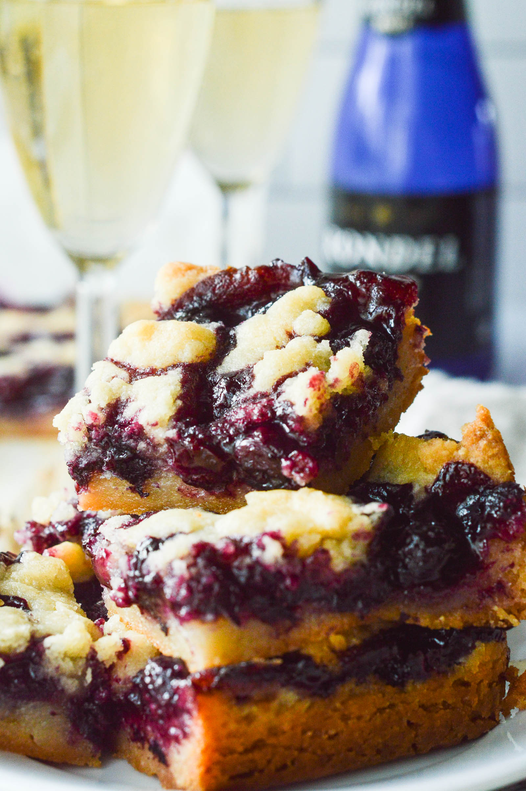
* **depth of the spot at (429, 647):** 28.2 centimeters.
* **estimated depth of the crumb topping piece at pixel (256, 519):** 27.1 centimeters.
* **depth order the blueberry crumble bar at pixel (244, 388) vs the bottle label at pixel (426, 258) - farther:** The bottle label.
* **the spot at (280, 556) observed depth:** 26.5 centimeters.
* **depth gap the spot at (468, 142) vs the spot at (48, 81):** 25.0 centimeters.
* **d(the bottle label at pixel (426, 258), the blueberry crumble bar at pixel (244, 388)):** 37.6 centimeters.
